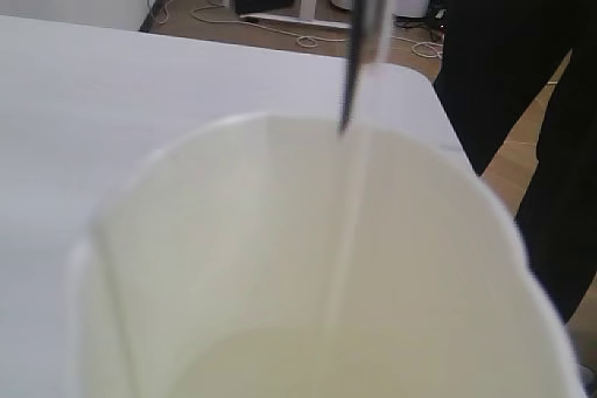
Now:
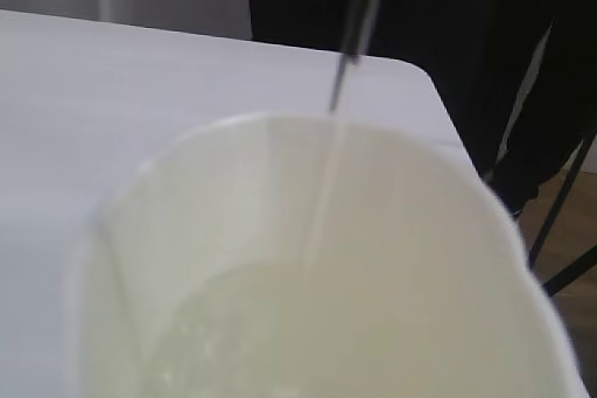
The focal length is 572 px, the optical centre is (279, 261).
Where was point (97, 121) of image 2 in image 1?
[102, 126]
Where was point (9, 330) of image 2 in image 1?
[18, 333]
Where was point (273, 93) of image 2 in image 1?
[276, 99]
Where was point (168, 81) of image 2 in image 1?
[172, 86]
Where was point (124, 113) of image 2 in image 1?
[128, 118]
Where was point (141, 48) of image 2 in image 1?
[145, 53]
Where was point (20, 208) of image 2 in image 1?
[27, 212]
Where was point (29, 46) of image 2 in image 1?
[35, 51]
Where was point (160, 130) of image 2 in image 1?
[164, 135]
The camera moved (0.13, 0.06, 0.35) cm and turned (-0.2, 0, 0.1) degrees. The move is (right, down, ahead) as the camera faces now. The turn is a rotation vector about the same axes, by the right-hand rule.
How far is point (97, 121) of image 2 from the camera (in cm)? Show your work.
Same point in image 1: (102, 126)
Lens distortion: small
Corrected for the turn = (102, 126) rotated by (0.2, 0, -0.1) degrees = (102, 124)
Shift in x = 102 - 97 = 5 px, too small to triangulate
Estimated depth ≈ 31.9 cm
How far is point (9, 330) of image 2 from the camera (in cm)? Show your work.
Same point in image 1: (18, 333)
Lens distortion: small
Corrected for the turn = (18, 333) rotated by (0.2, 0, -0.1) degrees = (18, 331)
Shift in x = 18 - 9 = 9 px, too small to triangulate
Estimated depth ≈ 20.3 cm
